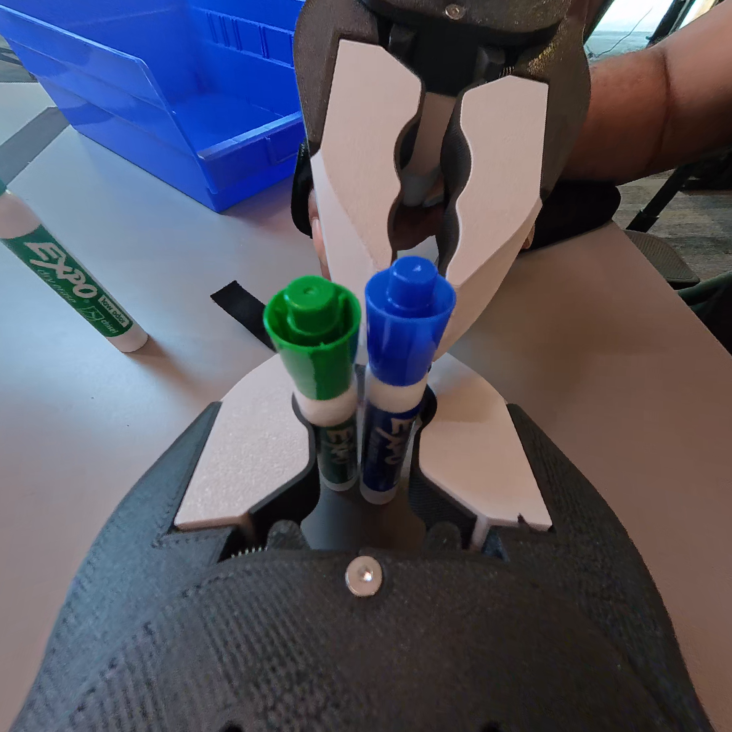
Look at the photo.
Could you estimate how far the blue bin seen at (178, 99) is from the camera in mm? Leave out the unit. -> 413
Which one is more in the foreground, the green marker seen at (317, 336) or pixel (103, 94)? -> green marker seen at (317, 336)
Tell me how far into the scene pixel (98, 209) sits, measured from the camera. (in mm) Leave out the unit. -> 274
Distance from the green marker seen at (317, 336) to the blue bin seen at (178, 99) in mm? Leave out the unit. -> 558
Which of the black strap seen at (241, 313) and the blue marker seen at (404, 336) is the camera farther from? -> black strap
